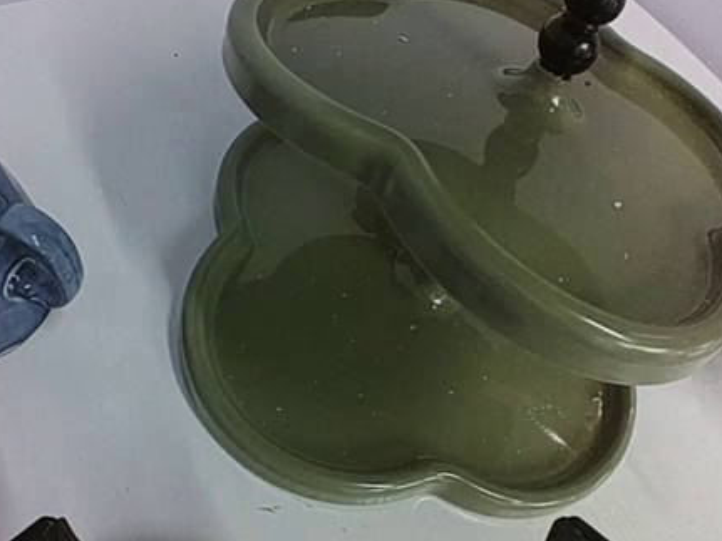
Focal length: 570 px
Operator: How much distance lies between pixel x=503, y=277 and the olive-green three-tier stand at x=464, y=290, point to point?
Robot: 1.1 centimetres
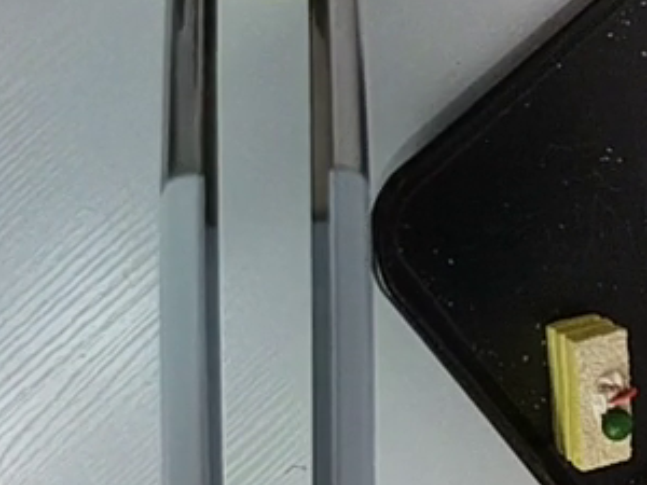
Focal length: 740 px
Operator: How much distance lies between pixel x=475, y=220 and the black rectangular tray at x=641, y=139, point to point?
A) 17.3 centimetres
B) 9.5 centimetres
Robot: B)
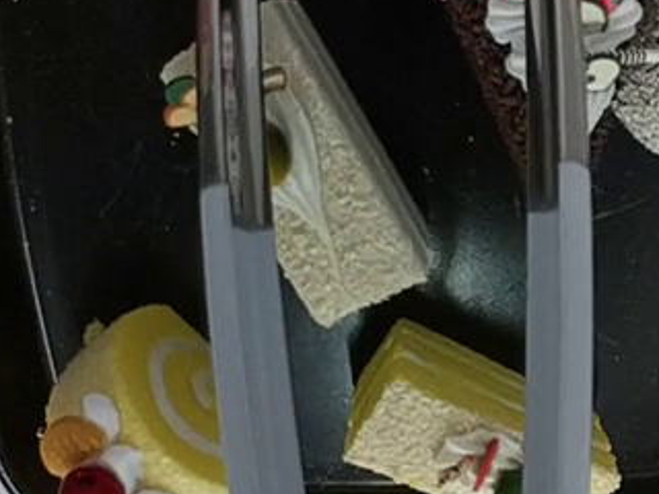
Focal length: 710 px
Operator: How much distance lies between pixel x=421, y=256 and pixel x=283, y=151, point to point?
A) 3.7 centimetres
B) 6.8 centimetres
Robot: A)
